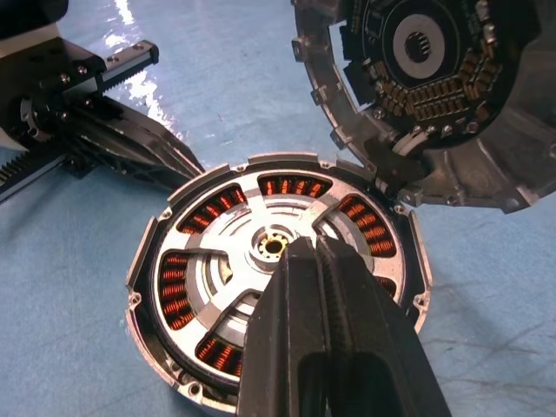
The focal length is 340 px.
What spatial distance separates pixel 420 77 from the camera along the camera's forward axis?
0.094 m

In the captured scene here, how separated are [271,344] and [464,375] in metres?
0.085

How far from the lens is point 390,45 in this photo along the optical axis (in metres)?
0.096

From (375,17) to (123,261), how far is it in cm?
13.4

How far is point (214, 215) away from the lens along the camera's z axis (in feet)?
0.411

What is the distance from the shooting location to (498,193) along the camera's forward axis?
3.45 inches

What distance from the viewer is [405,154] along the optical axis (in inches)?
4.22

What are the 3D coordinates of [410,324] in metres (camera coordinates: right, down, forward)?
(0.027, 0.022, 0.067)

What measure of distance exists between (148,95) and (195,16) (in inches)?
5.47

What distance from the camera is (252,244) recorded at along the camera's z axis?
11.3 cm

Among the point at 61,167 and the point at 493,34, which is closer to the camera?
the point at 493,34

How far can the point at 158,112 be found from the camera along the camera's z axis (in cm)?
23.0

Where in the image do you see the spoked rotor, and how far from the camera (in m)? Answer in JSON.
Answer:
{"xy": [228, 261], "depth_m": 0.111}

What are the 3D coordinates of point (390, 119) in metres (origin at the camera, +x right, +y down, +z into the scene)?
(0.038, -0.029, 0.110)

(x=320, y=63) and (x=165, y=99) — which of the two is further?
(x=165, y=99)

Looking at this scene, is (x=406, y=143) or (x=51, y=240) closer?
(x=406, y=143)

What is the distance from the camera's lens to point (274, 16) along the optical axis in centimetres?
31.2

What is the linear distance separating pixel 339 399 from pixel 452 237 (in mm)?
106
